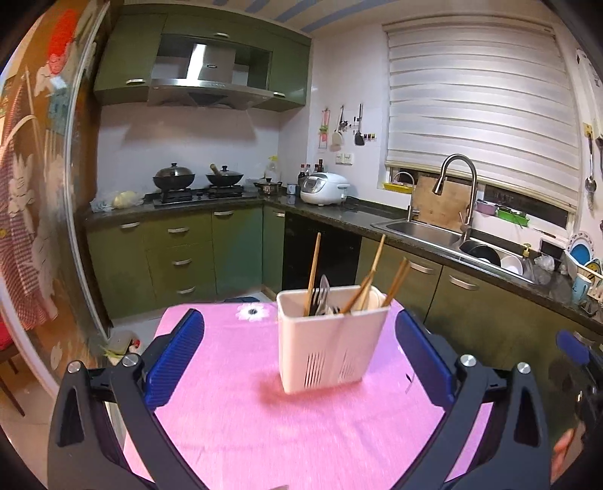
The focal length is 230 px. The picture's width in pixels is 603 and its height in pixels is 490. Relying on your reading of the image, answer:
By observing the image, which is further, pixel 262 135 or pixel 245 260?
pixel 262 135

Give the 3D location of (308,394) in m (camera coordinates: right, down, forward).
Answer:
(0.014, 0.228, 0.307)

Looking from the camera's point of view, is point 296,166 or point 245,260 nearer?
point 245,260

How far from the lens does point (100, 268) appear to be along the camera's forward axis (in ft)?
3.426

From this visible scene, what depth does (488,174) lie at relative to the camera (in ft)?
3.182

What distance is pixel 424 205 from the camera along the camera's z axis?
1.250 m

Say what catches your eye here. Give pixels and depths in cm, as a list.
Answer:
- fork (322, 297): 31.7 cm
- white holder (331, 346): 27.9 cm
- pink table (264, 433): 23.4 cm

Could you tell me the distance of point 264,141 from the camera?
83.06 inches

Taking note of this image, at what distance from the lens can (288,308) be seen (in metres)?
0.306

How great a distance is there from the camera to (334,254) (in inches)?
47.37

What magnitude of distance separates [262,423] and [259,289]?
1702mm

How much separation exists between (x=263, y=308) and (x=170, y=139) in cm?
174.2

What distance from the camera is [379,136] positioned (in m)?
1.449

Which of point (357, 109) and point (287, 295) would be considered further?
point (357, 109)

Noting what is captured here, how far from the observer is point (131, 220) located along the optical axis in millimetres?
1121

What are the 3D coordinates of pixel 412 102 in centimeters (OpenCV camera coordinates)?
(77.8, -99.6, 123.1)

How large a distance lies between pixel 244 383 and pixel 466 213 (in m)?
1.276

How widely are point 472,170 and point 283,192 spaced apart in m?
1.594
